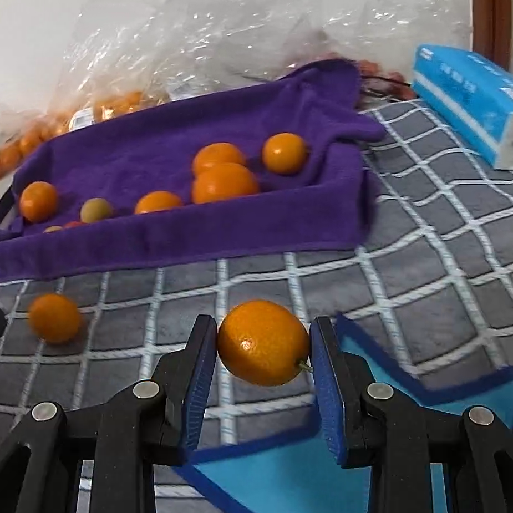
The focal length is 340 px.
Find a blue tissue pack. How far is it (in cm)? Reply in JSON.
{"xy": [501, 117], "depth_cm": 19.6}
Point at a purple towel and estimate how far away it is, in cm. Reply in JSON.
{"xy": [125, 157], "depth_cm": 33.9}
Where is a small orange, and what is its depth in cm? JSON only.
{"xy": [285, 152], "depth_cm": 24.6}
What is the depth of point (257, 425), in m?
0.132
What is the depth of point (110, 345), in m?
0.176
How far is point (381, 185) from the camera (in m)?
0.226
